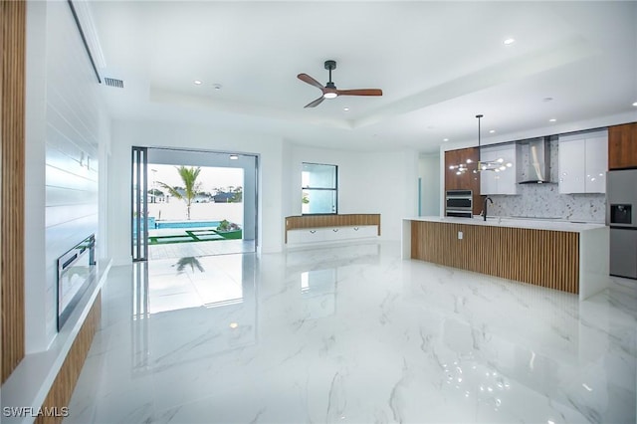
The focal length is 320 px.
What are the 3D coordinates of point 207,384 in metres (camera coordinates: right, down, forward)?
(-0.74, 1.15, 2.15)

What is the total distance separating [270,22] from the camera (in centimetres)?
308

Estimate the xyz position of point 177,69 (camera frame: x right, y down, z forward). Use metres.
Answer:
(-1.79, -1.82, 4.12)

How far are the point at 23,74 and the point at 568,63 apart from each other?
459 cm

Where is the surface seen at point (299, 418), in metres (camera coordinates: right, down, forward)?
(-0.11, 1.16, 1.83)

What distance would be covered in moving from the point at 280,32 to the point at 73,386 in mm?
3355

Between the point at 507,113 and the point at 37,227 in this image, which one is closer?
the point at 37,227

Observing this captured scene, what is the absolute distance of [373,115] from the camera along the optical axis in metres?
6.13

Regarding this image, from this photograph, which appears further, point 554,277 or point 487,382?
point 554,277

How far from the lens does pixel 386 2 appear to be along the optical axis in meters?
2.77

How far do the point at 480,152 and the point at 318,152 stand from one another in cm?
402

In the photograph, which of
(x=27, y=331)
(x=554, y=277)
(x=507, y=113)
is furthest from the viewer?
(x=507, y=113)

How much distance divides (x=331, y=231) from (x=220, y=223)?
5.43m

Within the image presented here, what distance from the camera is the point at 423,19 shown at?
302cm

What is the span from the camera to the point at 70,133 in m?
2.33

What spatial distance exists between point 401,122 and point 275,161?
117 inches

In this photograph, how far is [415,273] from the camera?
534 cm

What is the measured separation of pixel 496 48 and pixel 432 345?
3200 mm

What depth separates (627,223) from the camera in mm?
5219

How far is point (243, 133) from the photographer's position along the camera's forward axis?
702cm

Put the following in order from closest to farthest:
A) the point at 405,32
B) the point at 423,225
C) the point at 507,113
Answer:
the point at 405,32 → the point at 507,113 → the point at 423,225

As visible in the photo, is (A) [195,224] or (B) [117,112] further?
(A) [195,224]

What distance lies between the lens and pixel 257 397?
2018 millimetres
